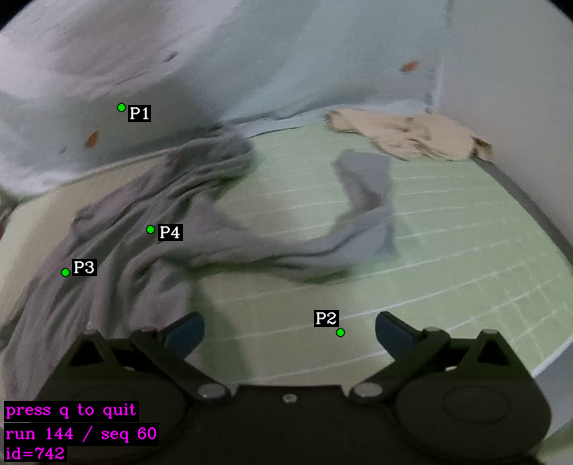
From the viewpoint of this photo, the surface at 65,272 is 28.8 centimeters away.
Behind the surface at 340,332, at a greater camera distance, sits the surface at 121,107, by 20.3 centimeters.
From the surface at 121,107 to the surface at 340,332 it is 61.8 centimeters.
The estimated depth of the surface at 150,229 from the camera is 32.3 centimeters.
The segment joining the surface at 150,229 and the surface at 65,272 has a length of 16.2 centimeters.
